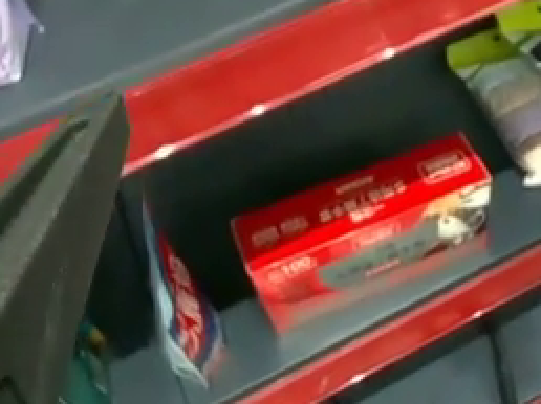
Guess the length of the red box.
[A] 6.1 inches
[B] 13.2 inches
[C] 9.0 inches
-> [C]
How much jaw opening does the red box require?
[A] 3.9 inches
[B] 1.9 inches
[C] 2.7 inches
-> [A]
